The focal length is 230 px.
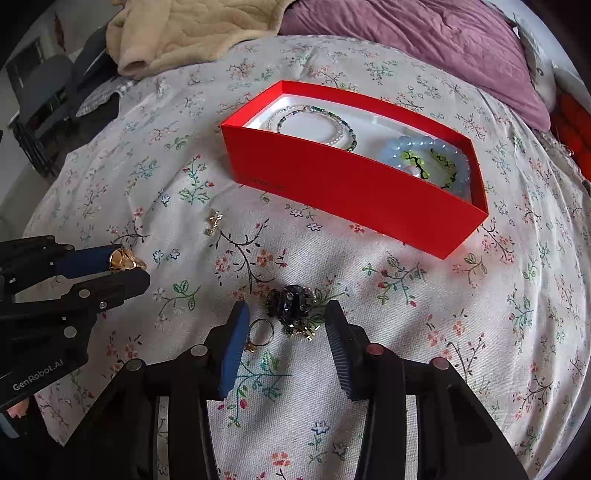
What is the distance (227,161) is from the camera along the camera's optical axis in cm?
19.3

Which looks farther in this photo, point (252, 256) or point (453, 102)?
point (453, 102)

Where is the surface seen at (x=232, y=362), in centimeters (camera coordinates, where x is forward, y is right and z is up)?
(7.8, -2.2, -4.4)

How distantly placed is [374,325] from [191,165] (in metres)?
0.192

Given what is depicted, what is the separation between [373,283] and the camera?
0.134 metres

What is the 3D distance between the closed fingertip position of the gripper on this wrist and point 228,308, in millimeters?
39

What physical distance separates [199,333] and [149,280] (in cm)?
4.8

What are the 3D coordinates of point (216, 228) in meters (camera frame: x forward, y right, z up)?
(0.159, -0.052, 0.015)

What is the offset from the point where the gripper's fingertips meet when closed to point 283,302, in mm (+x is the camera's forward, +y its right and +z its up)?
(-5, -4, 7)

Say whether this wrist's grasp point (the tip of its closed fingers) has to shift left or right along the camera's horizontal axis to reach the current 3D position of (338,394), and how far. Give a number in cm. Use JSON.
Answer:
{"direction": "right", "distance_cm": 2.7}

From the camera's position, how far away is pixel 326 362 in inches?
4.56

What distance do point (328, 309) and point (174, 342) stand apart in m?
0.096

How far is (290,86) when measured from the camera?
0.172 metres

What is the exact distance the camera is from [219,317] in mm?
131

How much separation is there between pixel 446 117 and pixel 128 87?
0.846 m

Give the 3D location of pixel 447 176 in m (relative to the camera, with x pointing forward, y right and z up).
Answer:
(0.129, 0.115, 0.053)

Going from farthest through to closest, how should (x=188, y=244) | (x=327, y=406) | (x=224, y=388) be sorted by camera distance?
(x=188, y=244), (x=327, y=406), (x=224, y=388)

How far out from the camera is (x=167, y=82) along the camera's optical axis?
0.350 meters

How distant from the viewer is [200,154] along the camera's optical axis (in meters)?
0.190

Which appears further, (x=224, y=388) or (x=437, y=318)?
(x=437, y=318)

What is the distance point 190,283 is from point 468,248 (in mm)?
211

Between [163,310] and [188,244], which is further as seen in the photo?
[188,244]

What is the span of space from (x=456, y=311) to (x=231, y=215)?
173 millimetres

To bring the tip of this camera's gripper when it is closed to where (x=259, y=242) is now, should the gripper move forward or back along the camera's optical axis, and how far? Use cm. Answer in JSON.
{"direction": "forward", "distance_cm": 2.1}

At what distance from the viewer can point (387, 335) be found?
0.117 meters

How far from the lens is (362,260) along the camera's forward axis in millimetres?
142

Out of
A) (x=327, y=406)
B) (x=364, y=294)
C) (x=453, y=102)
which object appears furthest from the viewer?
(x=453, y=102)
